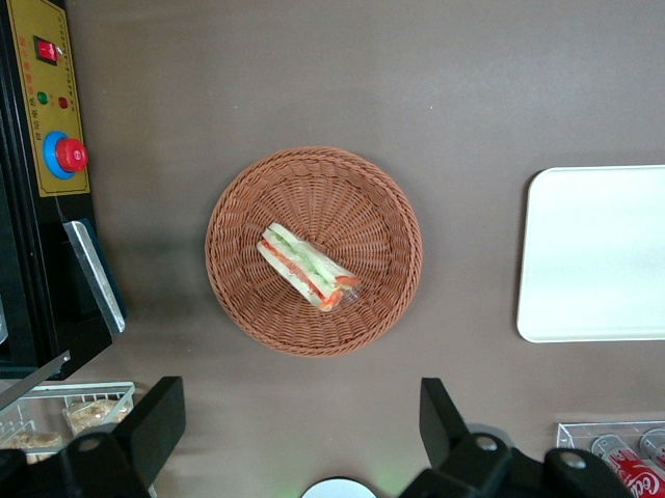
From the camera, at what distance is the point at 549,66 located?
0.534m

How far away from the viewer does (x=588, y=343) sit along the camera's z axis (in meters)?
0.630

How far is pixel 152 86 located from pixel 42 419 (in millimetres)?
582

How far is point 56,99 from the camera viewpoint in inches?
19.68

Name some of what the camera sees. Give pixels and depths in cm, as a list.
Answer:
- basket (248, 301): 59.2 cm
- sandwich (309, 266): 50.5 cm
- tray (592, 255): 59.2 cm

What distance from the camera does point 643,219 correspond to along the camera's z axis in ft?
1.900

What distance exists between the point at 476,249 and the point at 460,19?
12.28 inches

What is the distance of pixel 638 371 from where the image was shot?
25.19 inches

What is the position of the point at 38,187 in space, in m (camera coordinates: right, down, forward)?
(-0.347, -0.079, 0.468)

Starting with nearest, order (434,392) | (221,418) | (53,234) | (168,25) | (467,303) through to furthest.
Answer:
1. (434,392)
2. (53,234)
3. (168,25)
4. (467,303)
5. (221,418)

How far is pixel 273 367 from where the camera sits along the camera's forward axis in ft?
2.130

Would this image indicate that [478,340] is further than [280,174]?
Yes

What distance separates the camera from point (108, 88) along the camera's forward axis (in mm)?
549

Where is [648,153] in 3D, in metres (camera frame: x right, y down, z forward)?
(0.437, -0.142, 0.559)

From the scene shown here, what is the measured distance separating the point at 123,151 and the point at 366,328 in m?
0.429

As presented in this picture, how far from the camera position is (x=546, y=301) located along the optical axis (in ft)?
1.999

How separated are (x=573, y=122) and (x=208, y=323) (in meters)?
0.606
